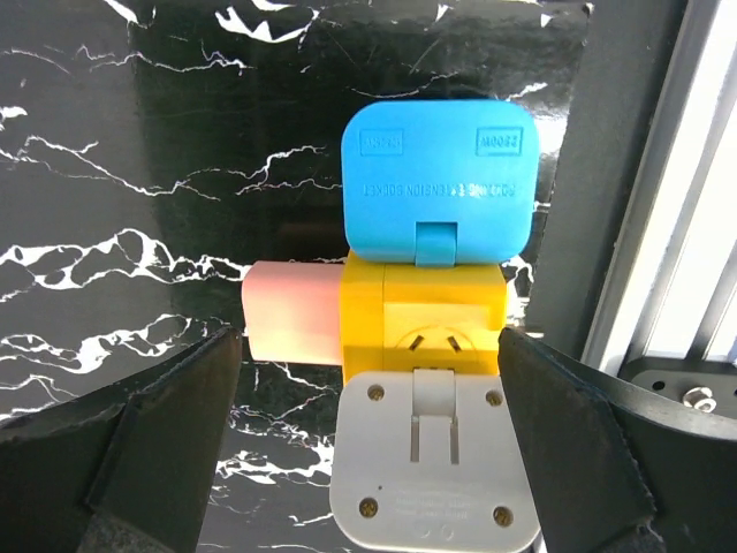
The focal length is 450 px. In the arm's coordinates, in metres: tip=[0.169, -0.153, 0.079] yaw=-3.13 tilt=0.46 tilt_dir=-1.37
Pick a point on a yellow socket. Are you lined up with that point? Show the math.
Yellow socket: pixel (420, 305)
Where the gripper would land: (371, 324)
Offset right in the picture ≈ 0.018 m
Offset up in the picture ≈ 0.007 m
Picture right, in the arm's axes = (cos(yaw), sin(yaw)) = (cos(-3.13), sin(-3.13)) = (-1.000, -0.012)
Picture up, in the arm's axes = (-sin(yaw), cos(yaw)) = (0.012, -1.000)
Move = offset right × picture right + offset up × picture up = 0.018 × (-1.000, -0.012) + 0.007 × (0.012, -1.000) = (-0.018, -0.007) m
New position = tip + move = (0.169, -0.153) + (-0.018, -0.007) = (0.151, -0.160) m
Length of the move = √((-0.018)² + (-0.007)²) = 0.019 m
Lined up (within 0.02 m)? 0.019 < 0.02, so yes
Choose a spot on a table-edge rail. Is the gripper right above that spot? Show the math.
Table-edge rail: pixel (671, 172)
Where the gripper would land: (371, 324)
Offset right in the picture ≈ 0.123 m
Offset up in the picture ≈ 0.043 m
Picture right, in the arm's axes = (cos(yaw), sin(yaw)) = (cos(-3.13), sin(-3.13)) = (-1.000, -0.012)
Picture up, in the arm's axes = (-sin(yaw), cos(yaw)) = (0.012, -1.000)
Move = offset right × picture right + offset up × picture up = 0.123 × (-1.000, -0.012) + 0.043 × (0.012, -1.000) = (-0.122, -0.044) m
New position = tip + move = (0.169, -0.153) + (-0.122, -0.044) = (0.047, -0.197) m
Length of the move = √((-0.122)² + (-0.044)²) = 0.130 m
Lined up (within 0.02 m)? 0.130 ≥ 0.02, so no
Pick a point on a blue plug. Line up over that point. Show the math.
Blue plug: pixel (438, 172)
Where the gripper would land: (371, 324)
Offset right in the picture ≈ 0.022 m
Offset up in the picture ≈ 0.051 m
Picture right, in the arm's axes = (cos(yaw), sin(yaw)) = (cos(-3.13), sin(-3.13)) = (-1.000, -0.012)
Picture up, in the arm's axes = (-sin(yaw), cos(yaw)) = (0.012, -1.000)
Move = offset right × picture right + offset up × picture up = 0.022 × (-1.000, -0.012) + 0.051 × (0.012, -1.000) = (-0.021, -0.051) m
New position = tip + move = (0.169, -0.153) + (-0.021, -0.051) = (0.148, -0.204) m
Length of the move = √((-0.021)² + (-0.051)²) = 0.055 m
Already lined up (within 0.02 m)? 0.055 ≥ 0.02, so no
